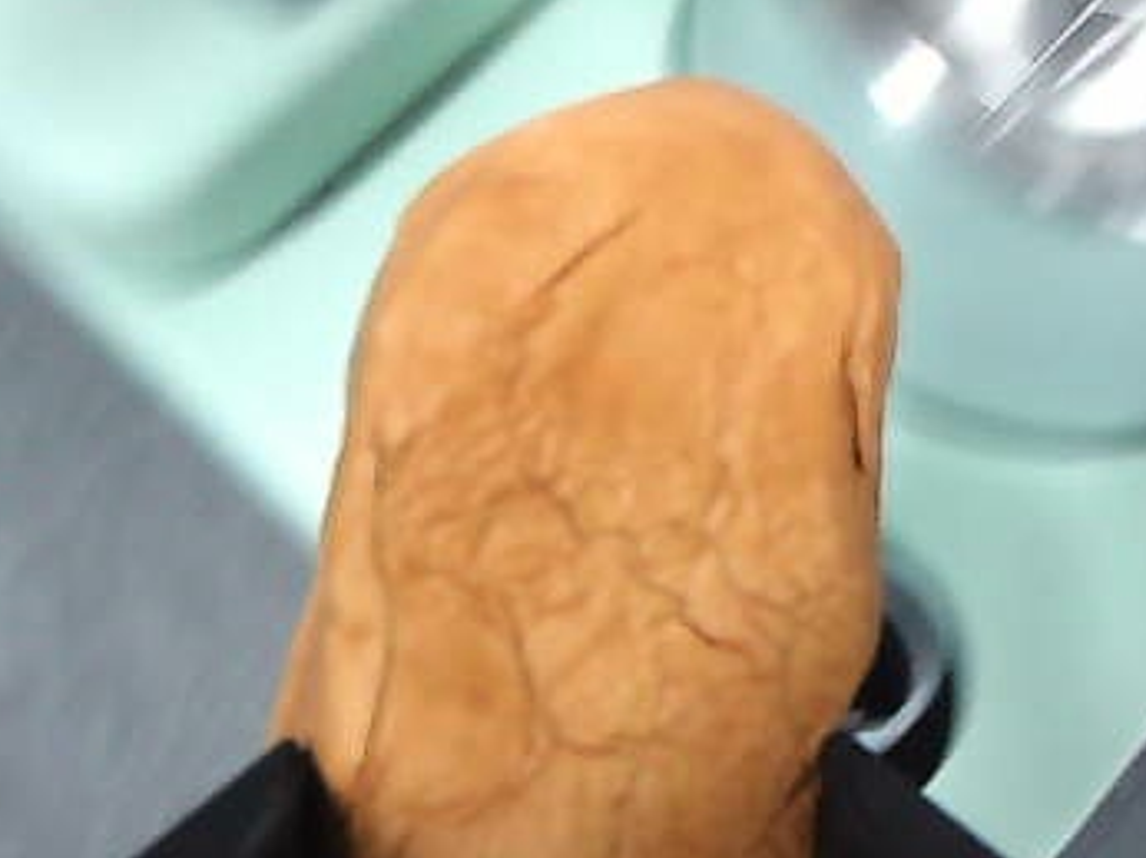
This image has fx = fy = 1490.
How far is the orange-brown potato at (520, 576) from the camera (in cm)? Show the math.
Physical size: about 4.3 cm
Opposite edges: (326, 533), (869, 653)
Apparent size = sqrt((869 - 326)^2 + (653 - 533)^2) = 556 px
Depth = focal length * physical size / apparent size = 1490 * 4.3 / 556 = 11.5 cm
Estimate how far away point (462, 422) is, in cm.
11.4
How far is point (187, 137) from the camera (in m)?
0.270
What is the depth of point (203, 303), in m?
0.293
